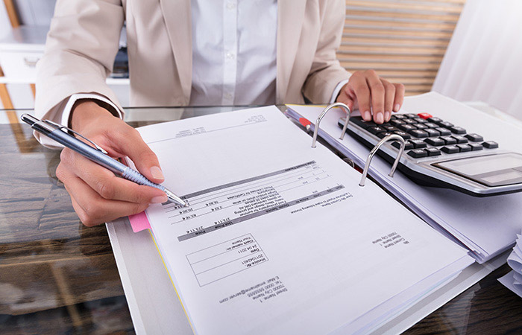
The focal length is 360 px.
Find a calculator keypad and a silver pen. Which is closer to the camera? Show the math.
Calculator keypad: at (427, 135), depth: about 31.1 cm
Silver pen: at (93, 152), depth: about 22.4 cm
Compare the depths: 22.4 < 31.1
Closer to the camera: silver pen
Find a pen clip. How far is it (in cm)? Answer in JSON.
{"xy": [76, 133], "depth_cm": 23.3}
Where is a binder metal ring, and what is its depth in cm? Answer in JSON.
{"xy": [376, 149], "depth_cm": 26.0}
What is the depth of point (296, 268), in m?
0.196
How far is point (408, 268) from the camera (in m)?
0.201
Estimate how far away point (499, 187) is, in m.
0.237
